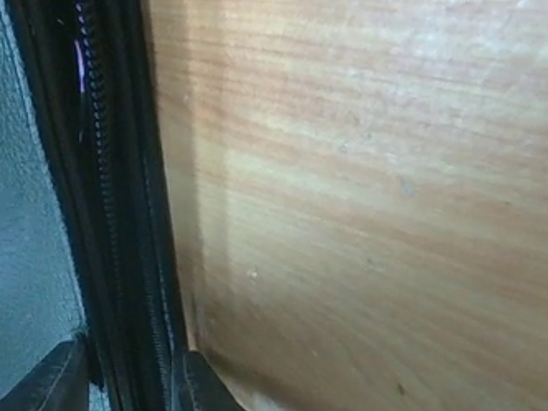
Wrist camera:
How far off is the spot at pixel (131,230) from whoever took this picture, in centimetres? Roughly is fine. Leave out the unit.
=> 13
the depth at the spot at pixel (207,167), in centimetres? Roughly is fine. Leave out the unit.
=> 12
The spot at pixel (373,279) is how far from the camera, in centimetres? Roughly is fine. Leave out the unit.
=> 10
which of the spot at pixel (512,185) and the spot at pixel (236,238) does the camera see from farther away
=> spot at pixel (236,238)
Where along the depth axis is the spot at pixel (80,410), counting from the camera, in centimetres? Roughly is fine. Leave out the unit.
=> 13
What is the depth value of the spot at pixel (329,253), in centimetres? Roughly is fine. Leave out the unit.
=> 10
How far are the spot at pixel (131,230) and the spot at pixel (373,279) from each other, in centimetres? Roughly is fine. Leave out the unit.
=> 5
